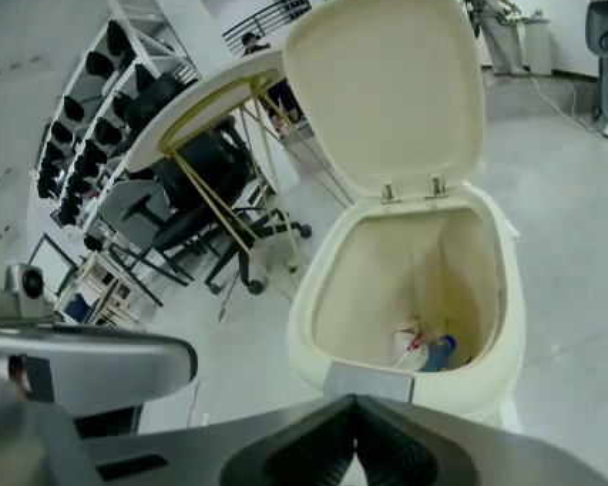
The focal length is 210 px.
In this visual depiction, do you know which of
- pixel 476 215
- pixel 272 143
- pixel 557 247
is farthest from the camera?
pixel 272 143

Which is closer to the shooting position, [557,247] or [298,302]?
[298,302]

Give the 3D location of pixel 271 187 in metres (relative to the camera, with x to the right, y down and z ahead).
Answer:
(-0.297, -0.496, 1.997)

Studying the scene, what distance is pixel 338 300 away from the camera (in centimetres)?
25.8

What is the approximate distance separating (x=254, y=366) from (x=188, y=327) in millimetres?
678

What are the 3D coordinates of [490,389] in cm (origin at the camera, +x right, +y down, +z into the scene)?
(11.6, 9.1, 8.1)

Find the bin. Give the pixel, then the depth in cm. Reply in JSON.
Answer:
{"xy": [510, 298], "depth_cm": 10.9}

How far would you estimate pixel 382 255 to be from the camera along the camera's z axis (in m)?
0.316

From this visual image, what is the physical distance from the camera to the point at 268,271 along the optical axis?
1118 mm

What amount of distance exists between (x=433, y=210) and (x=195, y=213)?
2.818ft

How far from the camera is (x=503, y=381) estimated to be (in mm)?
81

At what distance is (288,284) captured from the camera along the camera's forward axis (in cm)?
95.1

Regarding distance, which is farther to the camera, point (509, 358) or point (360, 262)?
point (360, 262)

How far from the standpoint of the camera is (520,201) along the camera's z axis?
0.611 meters

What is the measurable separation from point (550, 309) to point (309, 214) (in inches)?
49.62

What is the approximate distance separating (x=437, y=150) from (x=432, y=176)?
1.29 inches

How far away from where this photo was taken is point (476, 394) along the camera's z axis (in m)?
0.084

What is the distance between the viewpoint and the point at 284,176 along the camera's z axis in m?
1.982
